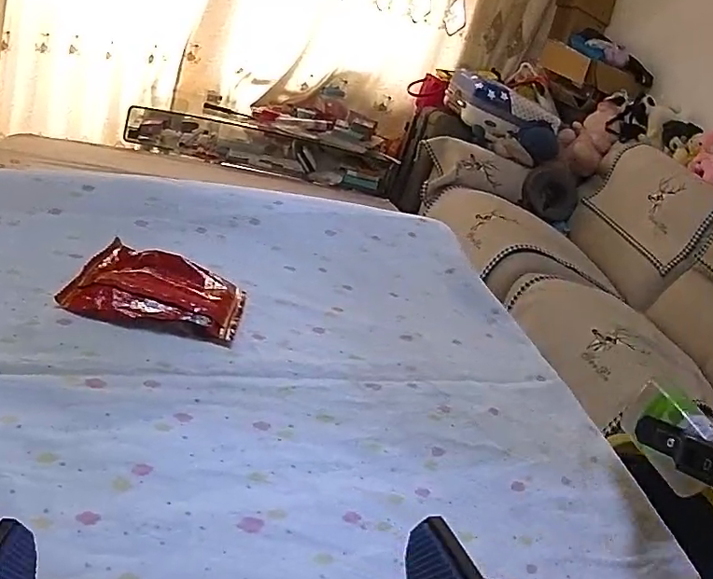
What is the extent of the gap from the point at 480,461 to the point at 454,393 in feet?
0.21

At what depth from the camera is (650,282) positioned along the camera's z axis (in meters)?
1.87

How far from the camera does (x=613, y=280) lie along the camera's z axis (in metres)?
2.02

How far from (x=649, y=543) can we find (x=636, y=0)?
3.11 meters

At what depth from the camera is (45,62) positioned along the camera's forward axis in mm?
2396

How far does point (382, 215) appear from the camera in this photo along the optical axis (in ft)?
1.91

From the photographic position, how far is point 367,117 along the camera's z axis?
2894 mm

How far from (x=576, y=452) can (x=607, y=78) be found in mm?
2553

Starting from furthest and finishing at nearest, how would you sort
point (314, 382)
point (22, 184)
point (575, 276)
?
point (575, 276) > point (22, 184) > point (314, 382)

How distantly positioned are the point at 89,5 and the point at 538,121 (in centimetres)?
214.0

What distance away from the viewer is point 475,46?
2883 mm

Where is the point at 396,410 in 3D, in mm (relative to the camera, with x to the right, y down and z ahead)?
(25, 72, 341)

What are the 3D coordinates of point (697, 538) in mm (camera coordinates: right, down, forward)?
(394, 241, 508)

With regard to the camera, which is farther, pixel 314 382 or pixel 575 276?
pixel 575 276

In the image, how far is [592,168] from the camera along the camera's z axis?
2387mm

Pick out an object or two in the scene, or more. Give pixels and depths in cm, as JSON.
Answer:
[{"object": "red snack wrapper", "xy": [155, 297], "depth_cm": 33.7}, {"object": "flowered tablecloth", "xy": [127, 516], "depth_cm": 20.7}, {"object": "jar", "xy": [664, 409], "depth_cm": 34.1}]

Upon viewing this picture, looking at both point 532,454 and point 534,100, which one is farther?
point 534,100

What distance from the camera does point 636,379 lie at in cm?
121.0
